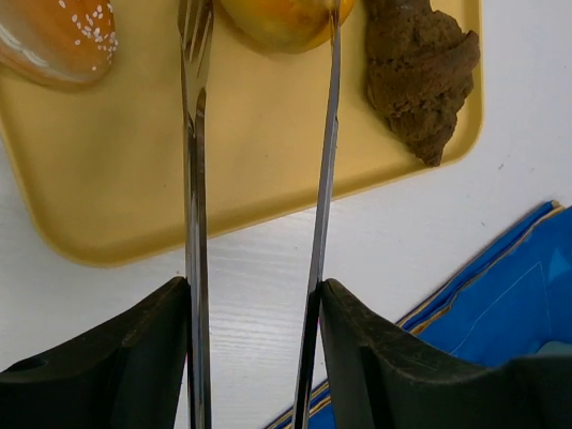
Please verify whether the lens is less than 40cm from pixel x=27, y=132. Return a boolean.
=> true
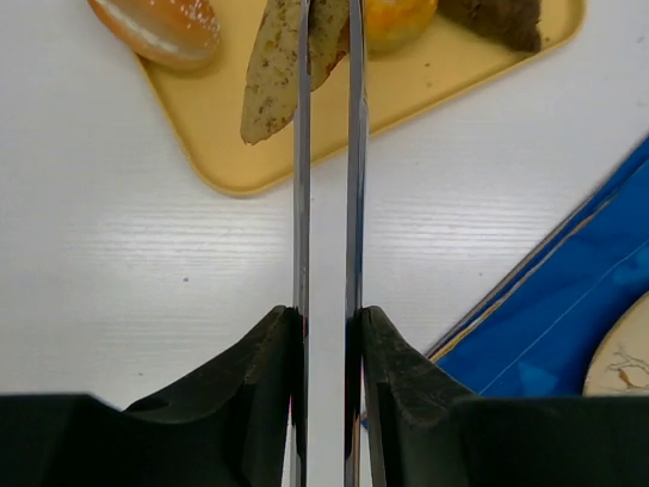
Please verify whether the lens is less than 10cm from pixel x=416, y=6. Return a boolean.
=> false
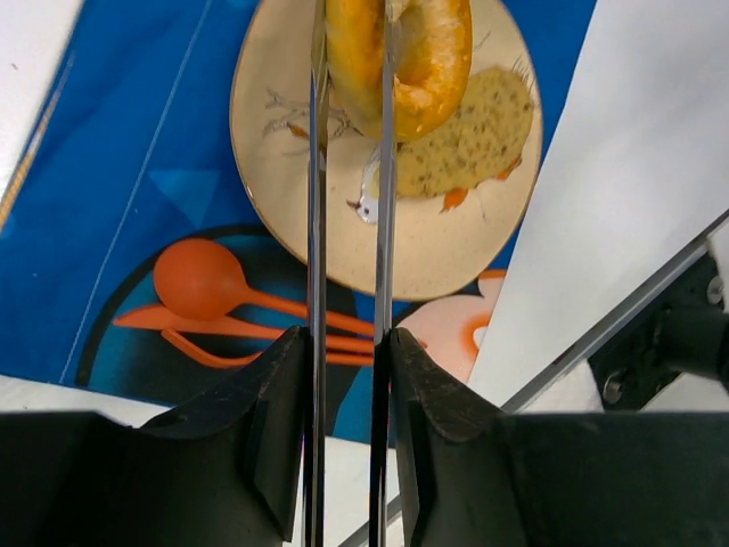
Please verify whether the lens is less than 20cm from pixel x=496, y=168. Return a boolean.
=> false
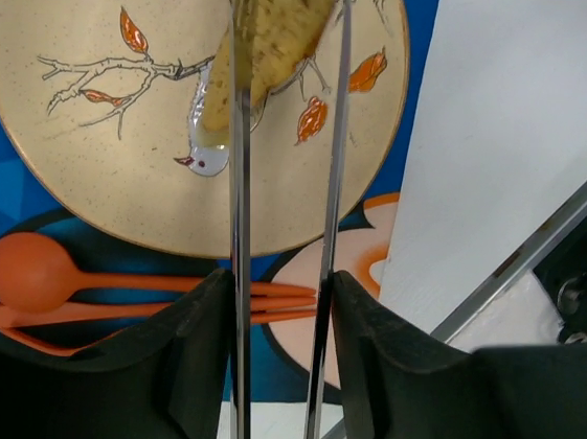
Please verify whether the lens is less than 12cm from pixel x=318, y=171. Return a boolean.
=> false
